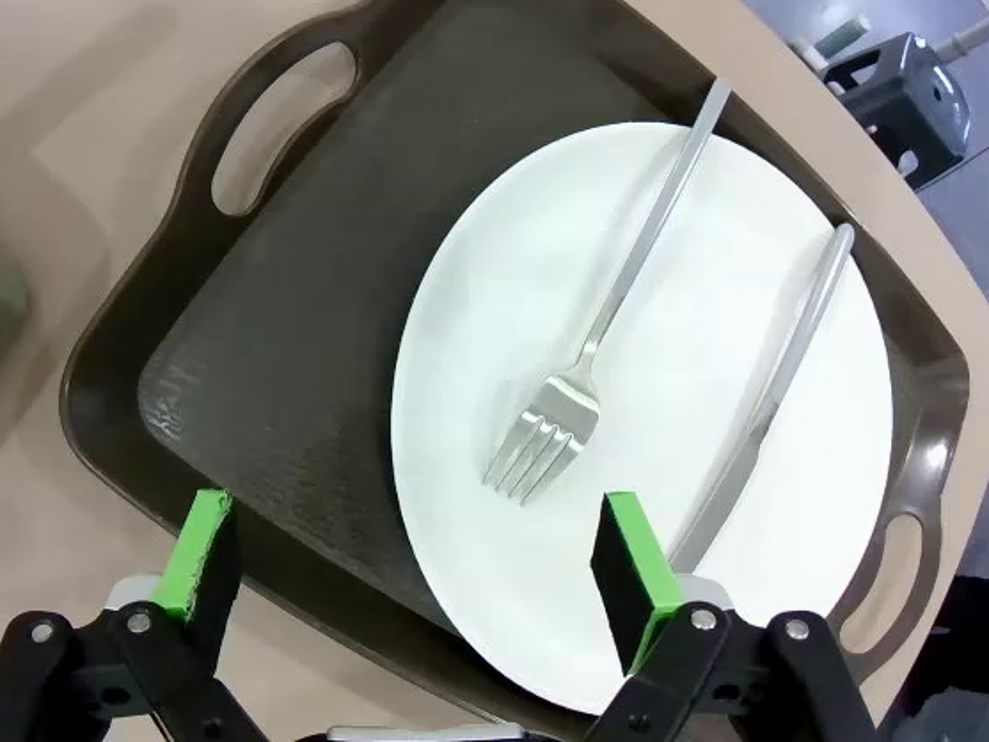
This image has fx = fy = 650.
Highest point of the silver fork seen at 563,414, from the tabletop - 2.2 cm
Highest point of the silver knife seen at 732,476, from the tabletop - 2.4 cm
